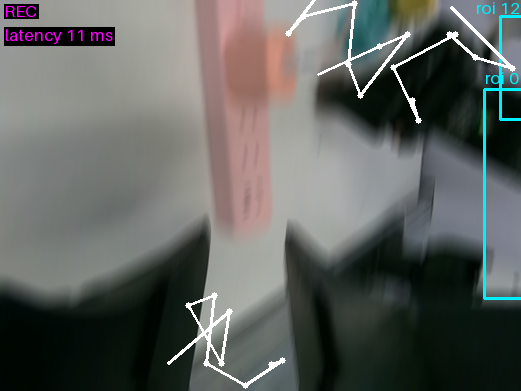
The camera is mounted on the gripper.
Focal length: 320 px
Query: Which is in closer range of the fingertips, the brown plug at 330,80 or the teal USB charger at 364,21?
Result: the brown plug
